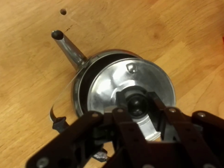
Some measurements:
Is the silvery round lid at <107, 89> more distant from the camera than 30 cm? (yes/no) No
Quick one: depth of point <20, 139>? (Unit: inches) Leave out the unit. 10
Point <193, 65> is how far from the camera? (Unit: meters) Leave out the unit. 0.30
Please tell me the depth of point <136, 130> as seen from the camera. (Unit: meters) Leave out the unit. 0.10
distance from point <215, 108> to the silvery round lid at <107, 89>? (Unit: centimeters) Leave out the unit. 23
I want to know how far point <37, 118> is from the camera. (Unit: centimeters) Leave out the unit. 25
